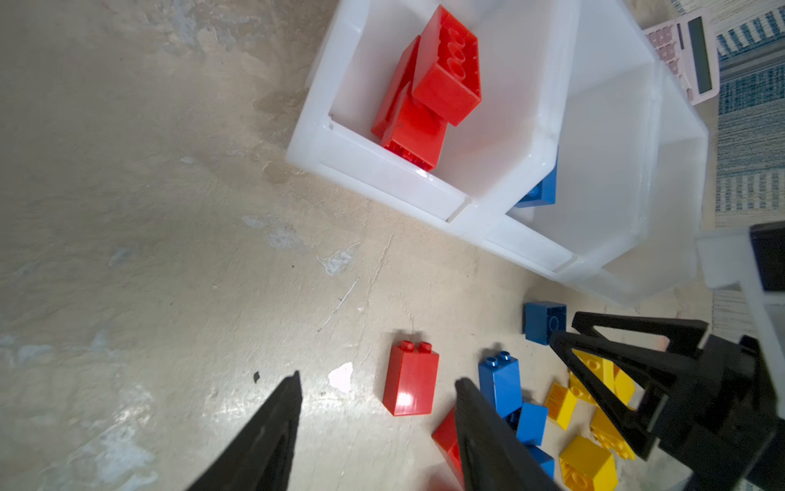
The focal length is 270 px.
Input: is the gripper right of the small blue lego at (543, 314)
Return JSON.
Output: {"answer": false}
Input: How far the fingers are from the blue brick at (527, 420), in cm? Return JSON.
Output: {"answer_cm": 21.9}
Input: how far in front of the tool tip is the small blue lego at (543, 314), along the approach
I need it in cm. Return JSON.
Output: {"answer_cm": 12.7}
